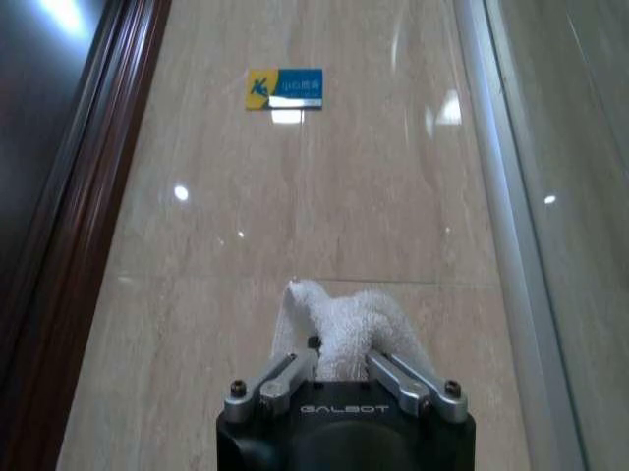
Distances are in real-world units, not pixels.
<question>How far are point <119, 357> and point <386, 335> from each other?</question>
<answer>Approximately 354 millimeters</answer>
<question>How far are point <252, 145> and point <180, 398> from each other?</question>
<answer>Approximately 271 millimeters</answer>
<question>How far are point <515, 343> and point <573, 150> from each other?</question>
<answer>Approximately 220 millimeters</answer>
<question>Give me the depth of point <573, 150>.</question>
<answer>Approximately 419 millimeters</answer>
